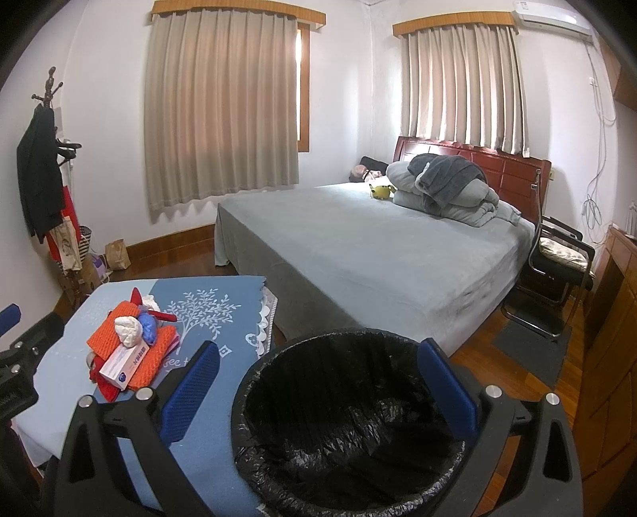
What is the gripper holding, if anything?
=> Nothing, it looks empty
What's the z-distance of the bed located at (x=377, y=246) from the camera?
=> Close to 0.939 m.
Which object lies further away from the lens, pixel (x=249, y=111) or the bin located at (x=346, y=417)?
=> Pixel (x=249, y=111) sits farther back.
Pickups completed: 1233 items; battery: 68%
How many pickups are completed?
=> 1233 items have been picked up.
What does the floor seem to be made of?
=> Brown wood
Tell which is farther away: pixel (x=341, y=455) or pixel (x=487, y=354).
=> I think pixel (x=487, y=354).
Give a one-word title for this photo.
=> Bedroom
